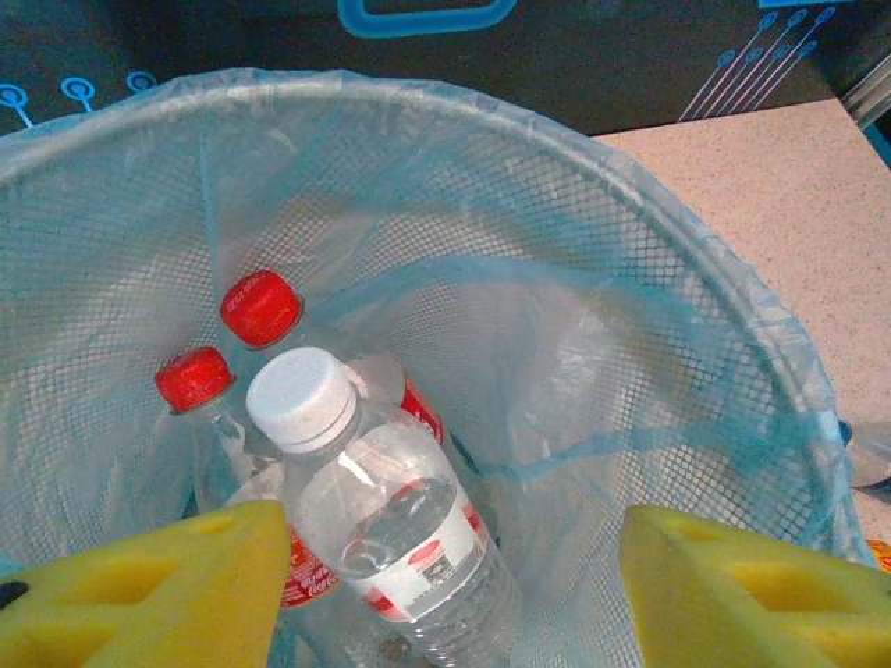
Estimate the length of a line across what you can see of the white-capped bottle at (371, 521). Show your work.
Physical size ≈ 5.7 cm
Edges: (316, 553), (454, 474)
Size in the image = √((454 − 316)² + (553 − 474)²) = 159 px
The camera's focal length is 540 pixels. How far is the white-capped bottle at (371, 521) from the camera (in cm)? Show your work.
Distance from the camera = focal length × physical size / size in the image = 540 × 5.7 / 159 = 19.4 cm
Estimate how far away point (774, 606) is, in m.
0.070
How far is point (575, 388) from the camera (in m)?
0.234
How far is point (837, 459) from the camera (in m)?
0.149
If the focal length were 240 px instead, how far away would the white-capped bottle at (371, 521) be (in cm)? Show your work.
Distance from the camera = focal length × physical size / size in the image = 240 × 5.7 / 159 = 8.6 cm
